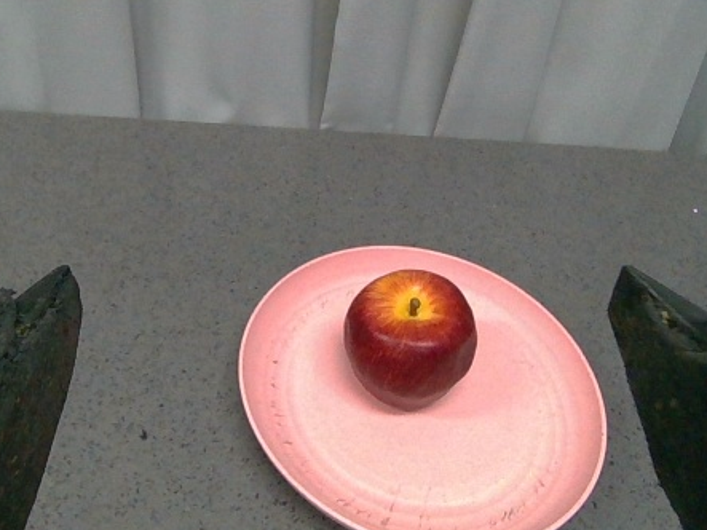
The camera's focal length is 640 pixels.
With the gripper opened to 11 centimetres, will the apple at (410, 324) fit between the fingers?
yes
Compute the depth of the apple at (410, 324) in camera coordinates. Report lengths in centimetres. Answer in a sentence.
The apple at (410, 324) is at a depth of 37 centimetres.
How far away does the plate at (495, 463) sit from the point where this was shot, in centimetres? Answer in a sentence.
Along the camera's viewing axis, the plate at (495, 463) is 37 centimetres out.
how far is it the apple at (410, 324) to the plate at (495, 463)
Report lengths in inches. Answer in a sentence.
The apple at (410, 324) and the plate at (495, 463) sit about 4 inches from each other.
